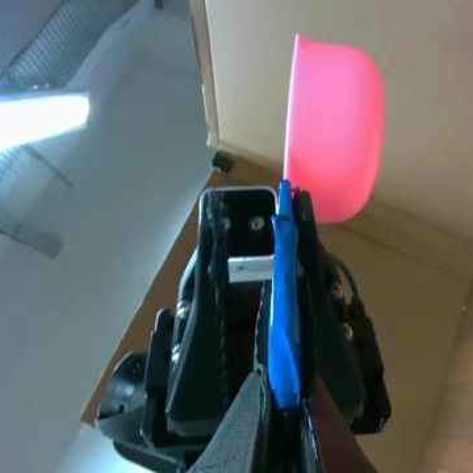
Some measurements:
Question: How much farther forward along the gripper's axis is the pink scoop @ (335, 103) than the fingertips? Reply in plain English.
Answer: Along where the gripper points, the separation between its tips and the pink scoop @ (335, 103) is 0.074m.

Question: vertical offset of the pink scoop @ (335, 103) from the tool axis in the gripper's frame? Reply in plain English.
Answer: For the arm to point straight at the pink scoop @ (335, 103), its up/down shift in gripper coordinates is 0.053m up.

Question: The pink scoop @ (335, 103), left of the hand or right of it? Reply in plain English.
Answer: To bring the tool in line with the pink scoop @ (335, 103), nudge it right.

